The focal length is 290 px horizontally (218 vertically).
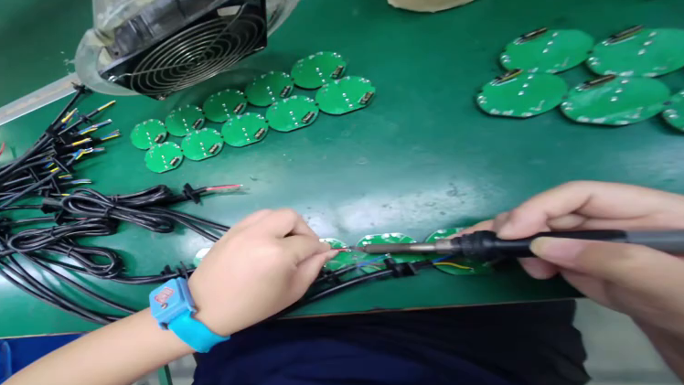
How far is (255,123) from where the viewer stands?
0.284 meters

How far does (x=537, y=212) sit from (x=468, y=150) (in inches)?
3.87

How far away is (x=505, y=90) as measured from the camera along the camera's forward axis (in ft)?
0.981

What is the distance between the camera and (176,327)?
0.461 feet

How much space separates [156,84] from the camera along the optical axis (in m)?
0.219

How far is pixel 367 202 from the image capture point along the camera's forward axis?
0.884ft

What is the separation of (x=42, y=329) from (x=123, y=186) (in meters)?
0.241

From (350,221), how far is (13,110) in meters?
0.488

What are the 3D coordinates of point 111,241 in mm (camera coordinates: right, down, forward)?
(-228, 65, 240)

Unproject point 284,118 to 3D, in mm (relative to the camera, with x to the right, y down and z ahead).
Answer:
(-50, -91, 287)

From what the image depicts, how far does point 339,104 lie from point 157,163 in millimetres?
181

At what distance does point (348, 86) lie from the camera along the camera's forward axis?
0.980 feet

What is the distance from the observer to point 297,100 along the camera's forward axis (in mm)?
293

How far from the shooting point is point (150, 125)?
27.6 cm

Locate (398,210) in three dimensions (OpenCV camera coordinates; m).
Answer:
(0.038, 0.019, 0.269)

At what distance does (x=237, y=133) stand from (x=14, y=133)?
0.339 meters

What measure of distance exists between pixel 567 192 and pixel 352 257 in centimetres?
11.6

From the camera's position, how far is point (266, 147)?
0.922 feet
